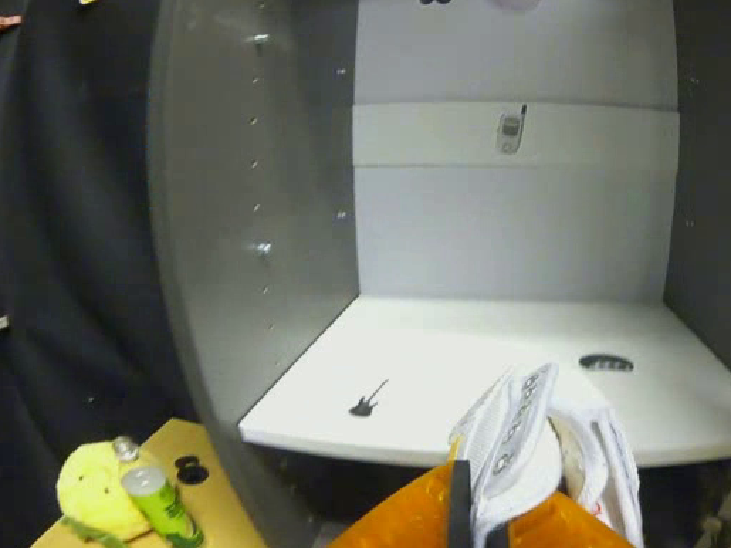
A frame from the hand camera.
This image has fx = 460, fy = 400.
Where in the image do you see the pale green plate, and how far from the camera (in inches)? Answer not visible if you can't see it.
not visible
Locate the shoe cabinet and estimate the distance from the camera (inches). Answer not visible if you can't see it.
(277, 165), 13.1 inches
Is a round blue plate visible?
no
is the camera less than 20 inches away from the white bottom shelf at (412, 378)
Answer not visible if you can't see it.
yes
From this vantage point, how far off is the surface at (215, 335), in inches?
10.4 inches
How far is the surface at (652, 87) away from the surface at (437, 314), in inches?
14.1 inches
